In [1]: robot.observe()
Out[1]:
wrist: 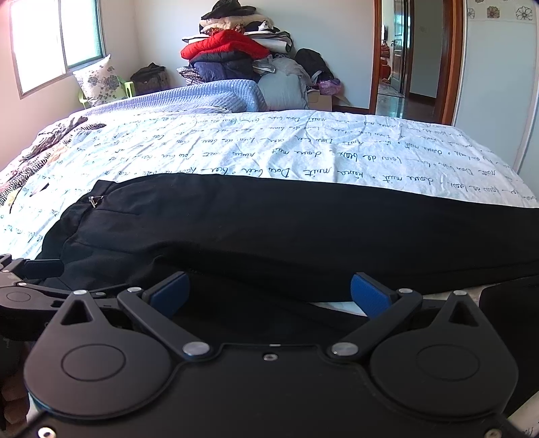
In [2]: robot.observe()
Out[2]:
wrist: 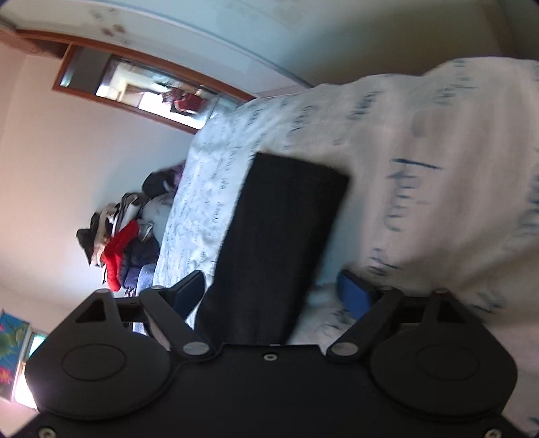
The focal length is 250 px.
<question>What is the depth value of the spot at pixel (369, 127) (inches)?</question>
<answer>Judging by eye, the spot at pixel (369, 127) is 5.6 inches from the camera.</answer>
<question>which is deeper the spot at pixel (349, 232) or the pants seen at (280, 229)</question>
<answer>Depth comparison of the spot at pixel (349, 232) and the pants seen at (280, 229): the farther is the pants seen at (280, 229).</answer>
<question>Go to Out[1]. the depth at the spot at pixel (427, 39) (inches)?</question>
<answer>Relative to the camera, the spot at pixel (427, 39) sits at a depth of 97.6 inches.</answer>
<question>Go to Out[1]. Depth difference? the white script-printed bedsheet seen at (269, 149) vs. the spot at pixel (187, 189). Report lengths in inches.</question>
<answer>The camera's distance to the white script-printed bedsheet seen at (269, 149) is greater than its distance to the spot at pixel (187, 189) by 4.2 inches.</answer>
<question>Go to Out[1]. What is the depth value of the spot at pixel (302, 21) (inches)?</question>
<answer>In camera coordinates, the spot at pixel (302, 21) has a depth of 69.8 inches.</answer>
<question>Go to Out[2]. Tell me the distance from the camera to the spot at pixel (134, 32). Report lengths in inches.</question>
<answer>Judging by eye, the spot at pixel (134, 32) is 30.9 inches from the camera.</answer>
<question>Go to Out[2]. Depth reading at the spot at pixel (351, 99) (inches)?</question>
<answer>Judging by eye, the spot at pixel (351, 99) is 6.4 inches from the camera.</answer>
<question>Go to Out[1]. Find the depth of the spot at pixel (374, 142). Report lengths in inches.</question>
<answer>The range from the camera to the spot at pixel (374, 142) is 17.7 inches.</answer>
